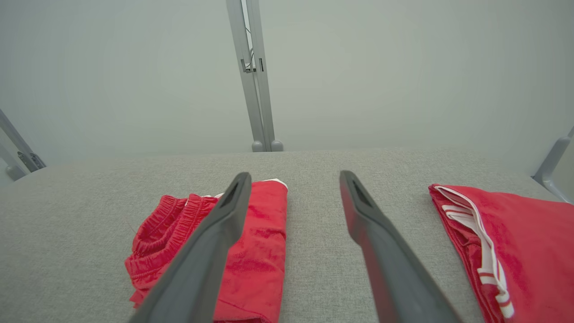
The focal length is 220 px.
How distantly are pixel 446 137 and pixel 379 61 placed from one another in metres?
0.341

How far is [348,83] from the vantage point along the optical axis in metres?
0.635

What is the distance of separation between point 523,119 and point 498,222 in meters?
0.666

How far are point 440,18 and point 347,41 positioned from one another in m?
0.229

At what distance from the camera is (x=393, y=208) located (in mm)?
299

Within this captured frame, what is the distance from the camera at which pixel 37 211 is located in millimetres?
350

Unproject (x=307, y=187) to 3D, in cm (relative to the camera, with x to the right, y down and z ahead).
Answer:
(3.5, 4.3, 34.6)

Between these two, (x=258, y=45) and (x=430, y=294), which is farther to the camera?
(x=258, y=45)

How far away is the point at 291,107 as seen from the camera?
69.0cm

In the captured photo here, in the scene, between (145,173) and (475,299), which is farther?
(145,173)

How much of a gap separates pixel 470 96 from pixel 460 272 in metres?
0.611

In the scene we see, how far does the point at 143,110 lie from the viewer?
2.423 feet

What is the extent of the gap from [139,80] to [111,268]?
2.057 ft

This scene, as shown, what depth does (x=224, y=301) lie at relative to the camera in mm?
181

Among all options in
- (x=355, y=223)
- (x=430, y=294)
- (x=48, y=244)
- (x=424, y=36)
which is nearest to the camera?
(x=430, y=294)

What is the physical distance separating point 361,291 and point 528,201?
0.259m

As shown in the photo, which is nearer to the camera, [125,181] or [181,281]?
[181,281]

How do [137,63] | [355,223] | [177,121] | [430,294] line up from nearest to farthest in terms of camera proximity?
[430,294] → [355,223] → [137,63] → [177,121]

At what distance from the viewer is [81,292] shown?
0.762 ft

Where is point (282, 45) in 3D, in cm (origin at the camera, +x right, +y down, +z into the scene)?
(-0.9, -31.2, 59.5)

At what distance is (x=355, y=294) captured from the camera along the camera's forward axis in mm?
213

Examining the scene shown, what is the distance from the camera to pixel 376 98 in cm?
65.0

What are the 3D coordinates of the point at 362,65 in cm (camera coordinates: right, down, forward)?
(21.2, -26.2, 60.5)
